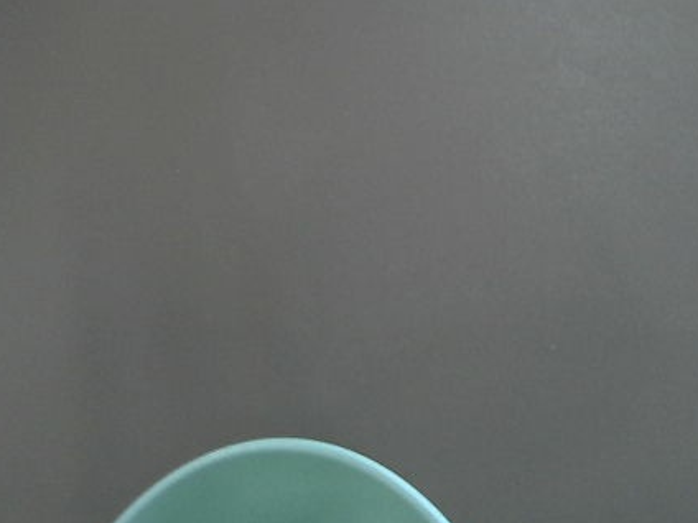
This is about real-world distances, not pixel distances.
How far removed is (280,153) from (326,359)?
8.6 cm

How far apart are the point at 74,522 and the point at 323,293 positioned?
0.113m

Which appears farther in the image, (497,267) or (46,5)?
(46,5)

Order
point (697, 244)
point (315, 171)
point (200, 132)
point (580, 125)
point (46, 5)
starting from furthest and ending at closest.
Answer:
point (46, 5) > point (200, 132) > point (315, 171) > point (580, 125) > point (697, 244)

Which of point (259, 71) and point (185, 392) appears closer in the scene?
point (185, 392)

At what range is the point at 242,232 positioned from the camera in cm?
28.8

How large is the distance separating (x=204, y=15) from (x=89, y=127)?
70mm

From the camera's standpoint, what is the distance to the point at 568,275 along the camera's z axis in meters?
0.249

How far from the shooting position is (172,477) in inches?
8.00

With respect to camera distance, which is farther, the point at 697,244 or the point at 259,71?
the point at 259,71

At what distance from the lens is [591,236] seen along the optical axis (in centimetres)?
25.2

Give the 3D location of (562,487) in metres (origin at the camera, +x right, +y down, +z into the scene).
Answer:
(0.063, 0.067, 0.226)

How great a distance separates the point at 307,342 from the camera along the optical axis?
0.867 feet

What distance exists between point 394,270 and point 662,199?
0.307 ft

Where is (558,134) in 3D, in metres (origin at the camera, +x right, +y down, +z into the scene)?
(0.075, -0.046, 0.270)

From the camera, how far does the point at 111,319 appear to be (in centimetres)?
28.8

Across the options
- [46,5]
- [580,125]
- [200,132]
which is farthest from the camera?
[46,5]

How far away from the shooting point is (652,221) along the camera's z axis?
0.816 ft

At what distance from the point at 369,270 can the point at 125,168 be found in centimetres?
11.6

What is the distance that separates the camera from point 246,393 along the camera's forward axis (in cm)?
26.3

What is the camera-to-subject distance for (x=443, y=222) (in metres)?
0.268

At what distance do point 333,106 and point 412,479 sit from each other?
145 millimetres

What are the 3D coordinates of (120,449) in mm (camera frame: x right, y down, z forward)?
(-79, 65, 268)
